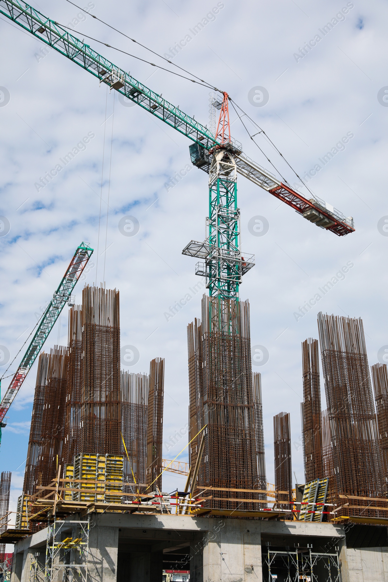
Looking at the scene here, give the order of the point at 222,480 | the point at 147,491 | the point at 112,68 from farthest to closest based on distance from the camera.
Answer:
the point at 112,68 → the point at 147,491 → the point at 222,480

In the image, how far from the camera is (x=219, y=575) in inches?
990

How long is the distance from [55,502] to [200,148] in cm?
3226

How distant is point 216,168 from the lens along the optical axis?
4788 centimetres

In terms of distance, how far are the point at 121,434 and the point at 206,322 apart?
24.2 feet

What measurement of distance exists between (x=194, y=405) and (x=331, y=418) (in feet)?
22.3

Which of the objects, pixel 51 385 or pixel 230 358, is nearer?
pixel 230 358

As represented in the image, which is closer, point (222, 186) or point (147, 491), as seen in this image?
point (147, 491)

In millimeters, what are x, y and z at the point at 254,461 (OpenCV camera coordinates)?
(2880, 8056, 28719)

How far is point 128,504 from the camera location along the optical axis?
25016mm

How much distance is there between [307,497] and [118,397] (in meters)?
11.3

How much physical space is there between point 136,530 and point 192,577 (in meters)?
3.56

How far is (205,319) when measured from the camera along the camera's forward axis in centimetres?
3141

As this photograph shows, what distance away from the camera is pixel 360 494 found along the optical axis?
2881 cm

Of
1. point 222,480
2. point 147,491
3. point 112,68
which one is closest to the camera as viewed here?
point 222,480

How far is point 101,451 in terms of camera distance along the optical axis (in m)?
28.5

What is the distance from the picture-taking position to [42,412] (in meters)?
41.8

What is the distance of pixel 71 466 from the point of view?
27.7 metres

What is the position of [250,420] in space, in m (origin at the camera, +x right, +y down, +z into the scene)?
(2.76, 6.27, 29.47)

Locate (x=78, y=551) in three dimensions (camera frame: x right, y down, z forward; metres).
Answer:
(-4.64, 10.44, 24.39)

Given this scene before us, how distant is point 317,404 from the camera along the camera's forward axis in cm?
3512

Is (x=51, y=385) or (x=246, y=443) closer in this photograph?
(x=246, y=443)

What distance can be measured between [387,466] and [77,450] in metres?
16.2
